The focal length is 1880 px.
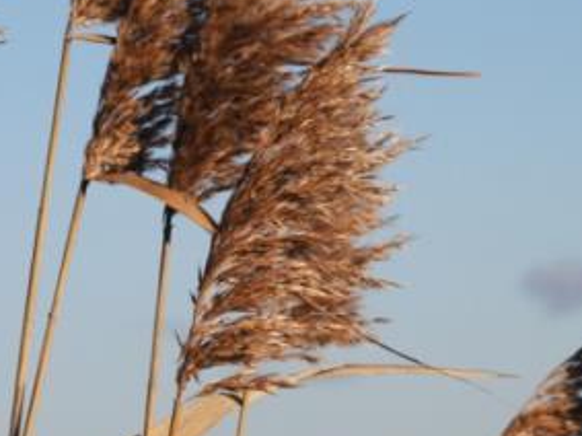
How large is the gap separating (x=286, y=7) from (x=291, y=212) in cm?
58

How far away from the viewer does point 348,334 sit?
205 inches

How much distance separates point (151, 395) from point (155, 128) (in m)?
0.74

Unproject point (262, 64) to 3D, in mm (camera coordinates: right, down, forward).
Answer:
(-80, -425, 5207)

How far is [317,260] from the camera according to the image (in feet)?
17.0

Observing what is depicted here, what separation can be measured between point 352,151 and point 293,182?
7.7 inches

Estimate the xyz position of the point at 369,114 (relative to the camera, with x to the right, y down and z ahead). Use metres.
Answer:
(0.22, -0.29, 5.19)

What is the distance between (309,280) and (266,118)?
0.46 meters

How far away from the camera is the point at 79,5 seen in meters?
5.37

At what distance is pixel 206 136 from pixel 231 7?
37cm

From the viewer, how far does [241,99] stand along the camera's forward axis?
5.20 metres

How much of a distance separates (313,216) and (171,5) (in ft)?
2.35

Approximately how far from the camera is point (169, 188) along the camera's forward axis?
5.18 metres

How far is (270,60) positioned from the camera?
17.1 ft

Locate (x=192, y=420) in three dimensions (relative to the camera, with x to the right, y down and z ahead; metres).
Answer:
(-0.27, 0.56, 5.26)

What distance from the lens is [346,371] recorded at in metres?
5.32

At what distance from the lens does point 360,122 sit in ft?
17.1

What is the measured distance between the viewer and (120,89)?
5.23 m
